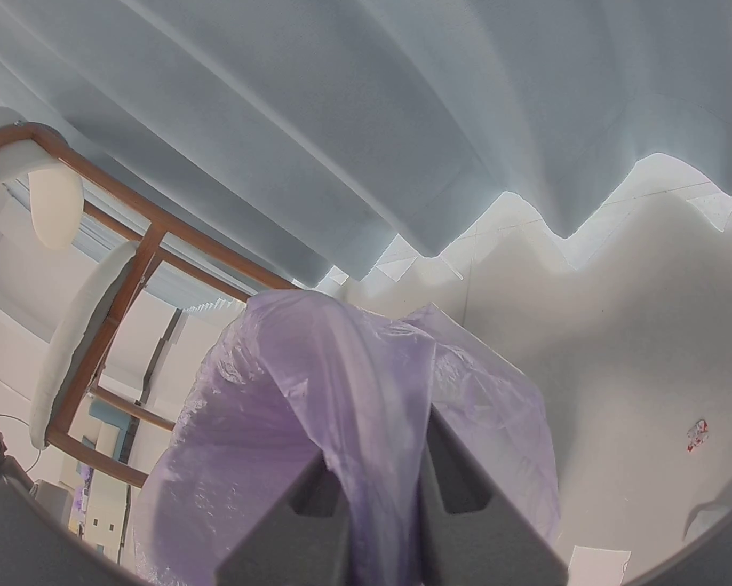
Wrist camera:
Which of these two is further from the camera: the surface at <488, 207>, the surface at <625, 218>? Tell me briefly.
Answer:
The surface at <488, 207> is deeper.
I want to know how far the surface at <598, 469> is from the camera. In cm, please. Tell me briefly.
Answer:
That's 18.1cm.
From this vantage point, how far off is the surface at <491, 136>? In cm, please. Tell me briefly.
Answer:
That's 26.3cm.
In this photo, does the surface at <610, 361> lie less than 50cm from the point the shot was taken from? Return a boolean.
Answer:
true
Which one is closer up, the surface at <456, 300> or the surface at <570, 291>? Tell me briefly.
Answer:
The surface at <570, 291> is closest.
